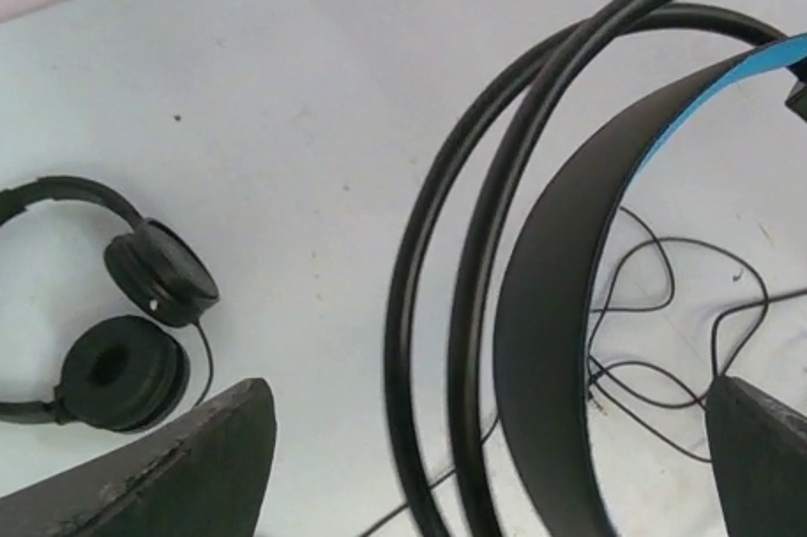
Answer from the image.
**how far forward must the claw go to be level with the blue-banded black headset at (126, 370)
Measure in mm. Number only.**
166

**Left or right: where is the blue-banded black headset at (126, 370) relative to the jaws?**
left

